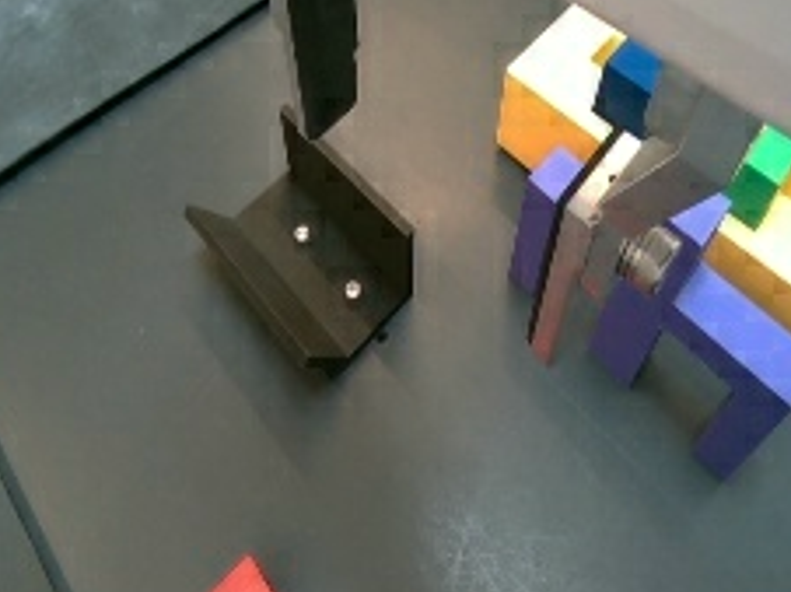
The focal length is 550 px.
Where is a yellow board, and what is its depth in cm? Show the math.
Location: (551, 85)
Edge pixels: (504, 82), (594, 95)
Size in the image = √((594 - 504)² + (95 - 82)²) = 91 px
Real size ≈ 6.0 cm
Depth = focal length · real size / size in the image = 550 · 6.0 / 91 = 36.3 cm
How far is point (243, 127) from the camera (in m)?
0.424
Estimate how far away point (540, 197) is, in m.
0.310
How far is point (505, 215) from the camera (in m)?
0.388
